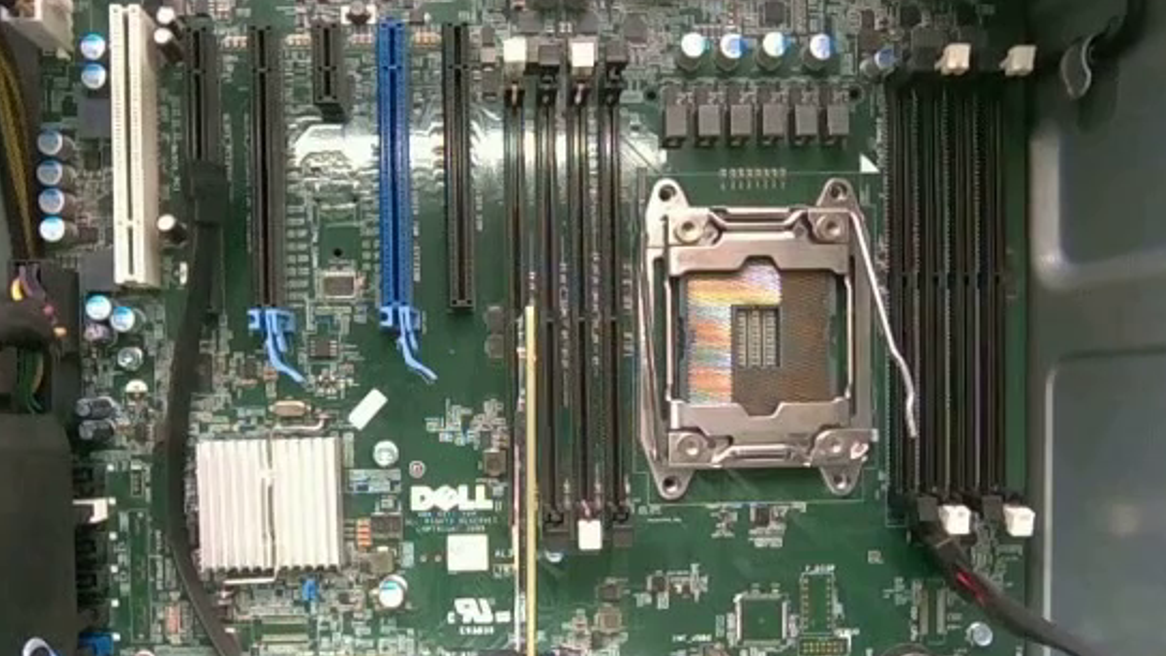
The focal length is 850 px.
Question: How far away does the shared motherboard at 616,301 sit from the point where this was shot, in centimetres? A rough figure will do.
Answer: 27 cm

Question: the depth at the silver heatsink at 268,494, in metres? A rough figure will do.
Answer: 0.27 m

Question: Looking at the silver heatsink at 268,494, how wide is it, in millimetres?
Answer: 44 mm

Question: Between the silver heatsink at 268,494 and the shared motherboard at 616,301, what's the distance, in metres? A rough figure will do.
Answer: 0.13 m

